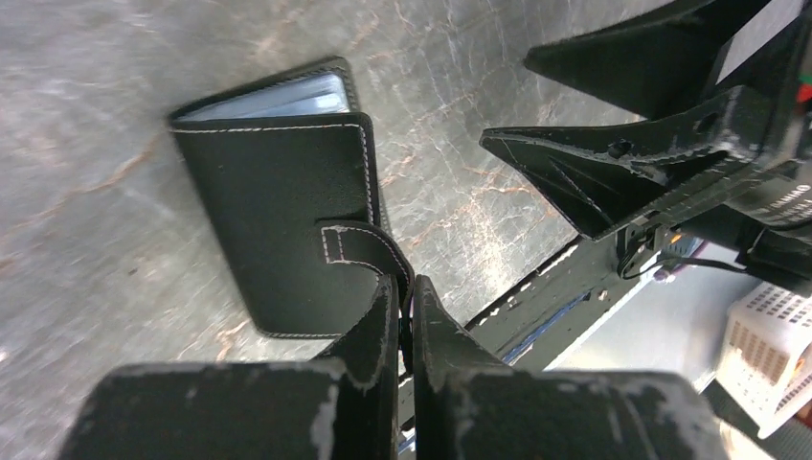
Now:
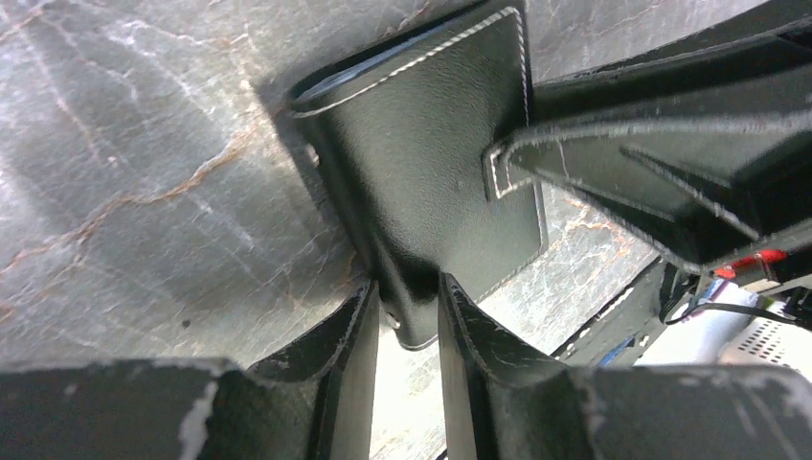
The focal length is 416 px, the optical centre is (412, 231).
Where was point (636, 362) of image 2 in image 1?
[601, 317]
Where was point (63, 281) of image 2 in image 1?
[42, 243]
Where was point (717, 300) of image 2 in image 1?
[700, 256]
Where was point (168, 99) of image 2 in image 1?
[92, 123]
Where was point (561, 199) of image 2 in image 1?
[460, 168]
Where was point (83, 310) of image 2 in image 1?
[59, 262]
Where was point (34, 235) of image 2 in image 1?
[17, 215]
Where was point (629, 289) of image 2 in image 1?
[572, 247]
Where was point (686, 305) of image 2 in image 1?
[650, 261]
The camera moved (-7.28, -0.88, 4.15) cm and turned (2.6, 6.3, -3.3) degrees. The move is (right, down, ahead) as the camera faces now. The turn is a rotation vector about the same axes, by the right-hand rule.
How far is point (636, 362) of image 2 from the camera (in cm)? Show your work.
In image 1: (601, 317)
Lens distortion: small
Without the rotation = (601, 317) rotated by (-2.6, -6.3, 3.3) degrees = (544, 342)
Parallax in x = 544 − 636 = -92 px
Pixels from centre = 544 − 412 = 132 px
Depth = (focal length × move right − pixels from centre × move ahead) ÷ parallax = (416 × (-7.28) − 132 × 4.15) ÷ (-92) = (-3028.48 − 547.8) ÷ (-92) = -3576.28 ÷ (-92) = 38.9 cm
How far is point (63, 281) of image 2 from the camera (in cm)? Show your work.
In image 1: (42, 243)
Lens distortion: small
Without the rotation = (42, 243) rotated by (-2.6, -6.3, 3.3) degrees = (-50, 239)
Parallax in x = -50 − 63 = -113 px
Pixels from centre = -50 − 412 = -462 px
Depth = (focal length × move right − pixels from centre × move ahead) ÷ parallax = (416 × (-7.28) − (-462) × 4.15) ÷ (-113) = (-3028.48 − (-1917.3)) ÷ (-113) = -1111.18 ÷ (-113) = 9.8 cm
